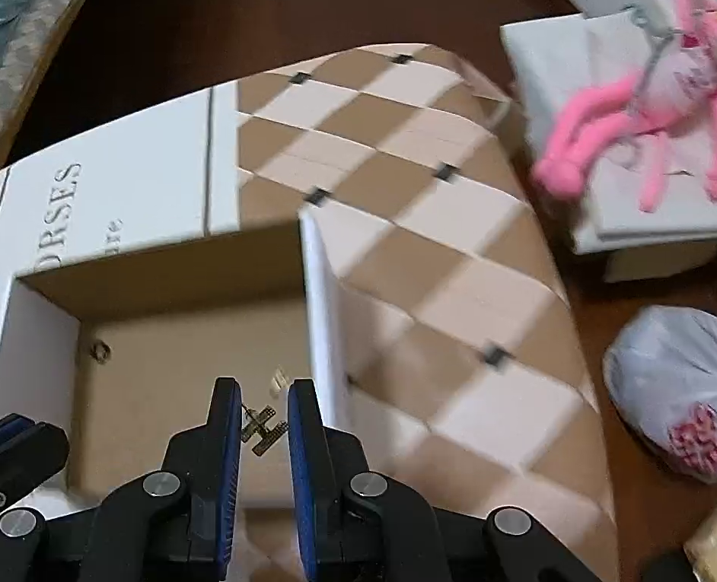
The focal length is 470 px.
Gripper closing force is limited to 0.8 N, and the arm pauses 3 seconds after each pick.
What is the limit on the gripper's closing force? 0.8 N
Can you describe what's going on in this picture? A black gripper with blue inner edges is at a small metal piece over an open cardboard box on a brown and cream diamond-patterned surface, with a pink toy and a plastic bag off to the right.
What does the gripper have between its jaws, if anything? A small dark metal cross-shaped piece
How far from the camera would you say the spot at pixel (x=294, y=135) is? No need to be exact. 31 centimetres
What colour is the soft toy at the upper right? The soft toy is mostly pink.
